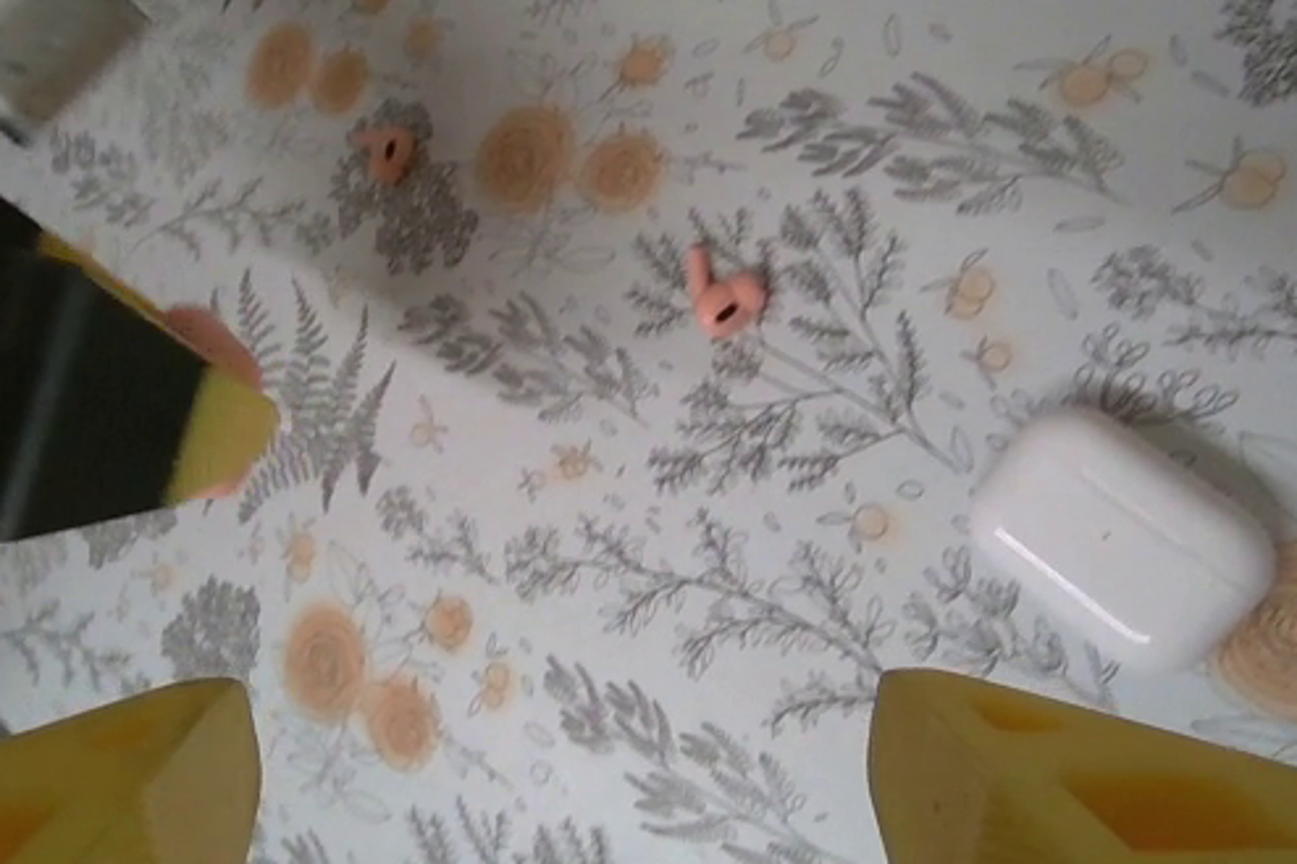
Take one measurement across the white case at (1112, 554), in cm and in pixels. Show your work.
True size ~ 4.4 cm
Opposite edges: (1064, 623), (1177, 462)
Apparent size = sqrt((1177 - 1064)**2 + (623 - 462)**2) = 197 px
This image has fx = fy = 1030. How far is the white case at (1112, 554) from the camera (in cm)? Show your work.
Depth = focal length * true size / apparent size = 1030 * 4.4 / 197 = 23.0 cm
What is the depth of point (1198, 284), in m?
0.248
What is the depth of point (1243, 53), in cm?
25.3
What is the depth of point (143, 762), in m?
0.074
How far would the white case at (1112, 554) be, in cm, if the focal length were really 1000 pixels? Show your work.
Depth = focal length * true size / apparent size = 1000 * 4.4 / 197 = 22.3 cm
